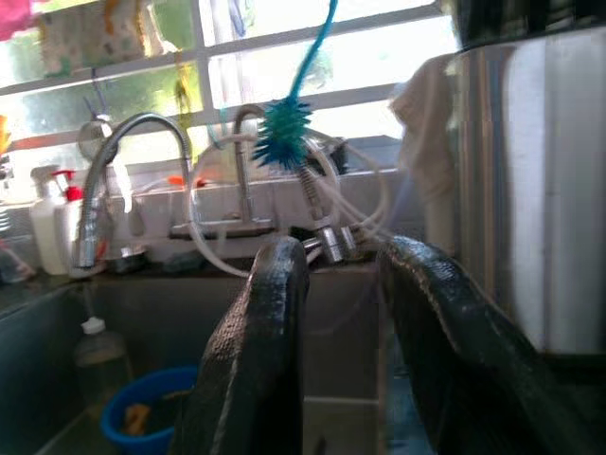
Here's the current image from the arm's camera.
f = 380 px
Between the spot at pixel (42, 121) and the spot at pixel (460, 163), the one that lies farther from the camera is the spot at pixel (42, 121).
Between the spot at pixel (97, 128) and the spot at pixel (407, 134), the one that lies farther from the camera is the spot at pixel (97, 128).
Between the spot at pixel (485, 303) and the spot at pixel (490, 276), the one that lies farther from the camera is the spot at pixel (490, 276).
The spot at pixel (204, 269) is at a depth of 25.3 inches.
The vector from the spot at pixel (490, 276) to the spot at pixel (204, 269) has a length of 18.6 inches.
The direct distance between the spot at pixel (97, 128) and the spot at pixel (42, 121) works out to 6.4 inches.
